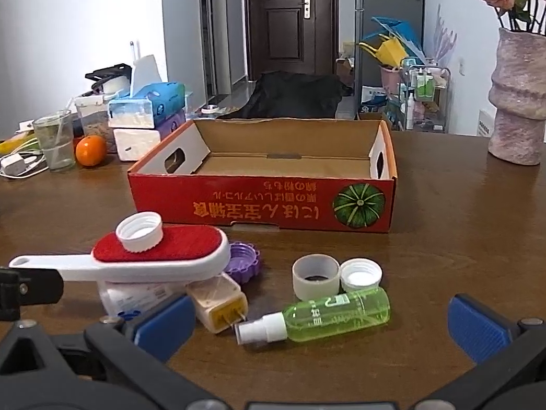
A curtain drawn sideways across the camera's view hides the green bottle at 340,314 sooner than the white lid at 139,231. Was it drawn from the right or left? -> right
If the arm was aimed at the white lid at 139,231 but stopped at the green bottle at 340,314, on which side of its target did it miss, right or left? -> right
